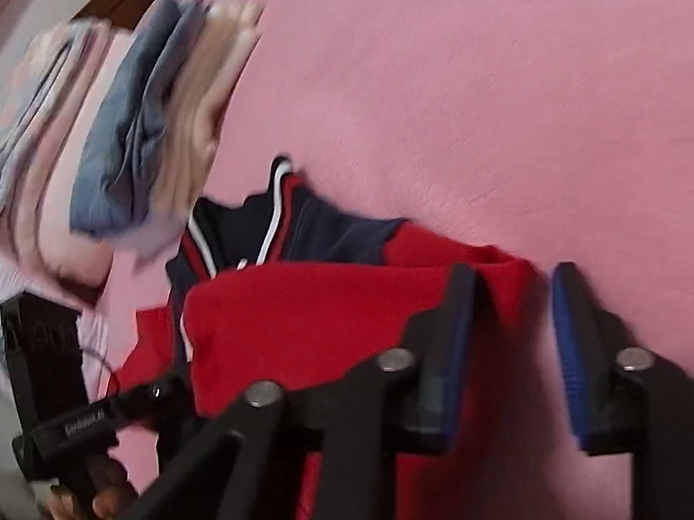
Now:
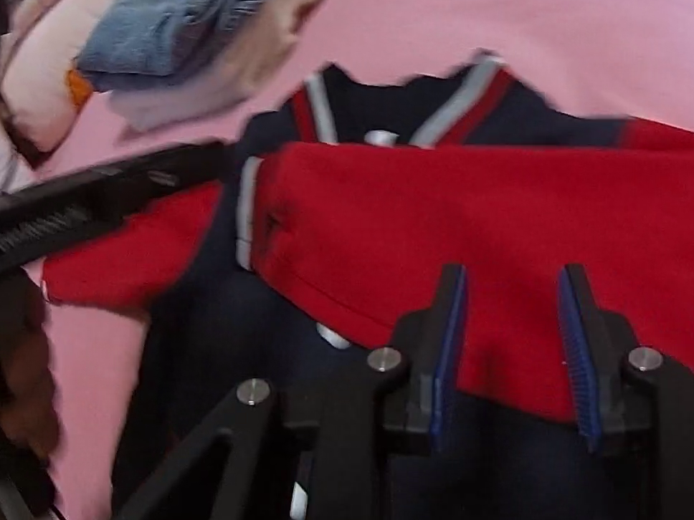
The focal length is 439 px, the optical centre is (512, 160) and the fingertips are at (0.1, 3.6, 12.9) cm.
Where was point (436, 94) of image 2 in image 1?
[266, 212]
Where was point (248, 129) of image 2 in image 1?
[169, 273]
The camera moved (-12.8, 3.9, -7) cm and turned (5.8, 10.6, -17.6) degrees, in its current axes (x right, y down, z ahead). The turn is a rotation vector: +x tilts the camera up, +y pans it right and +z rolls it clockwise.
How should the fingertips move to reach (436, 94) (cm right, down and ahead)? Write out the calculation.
In image 1: (266, 212)
Lens distortion: too large to triangulate
Estimated depth ≈ 24.6 cm
Right of the camera = (x - centre x) * depth / focal length = (436 - 512) * 24.6 / 439 = -4.3 cm
Down from the camera = (y - centre y) * depth / focal length = (94 - 160) * 24.6 / 439 = -3.7 cm
Offset = (right, down, depth) - fingertips = (-4.3, -3.7, 24.6) - (0.1, 3.6, 12.9) = (-4.4, -7.3, 11.7) cm
Is that point where the fingertips would close? no
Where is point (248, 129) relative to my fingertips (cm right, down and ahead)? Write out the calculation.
In image 1: (169, 273)
Lens distortion: too large to triangulate
Estimated depth ≈ 25.1 cm
Right of the camera ≈ -17.4 cm
Down from the camera ≈ -2.1 cm
Offset = (right, down, depth) - fingertips = (-17.4, -2.1, 25.1) - (0.1, 3.6, 12.9) = (-17.5, -5.7, 12.2) cm
Is that point where the fingertips would close? no
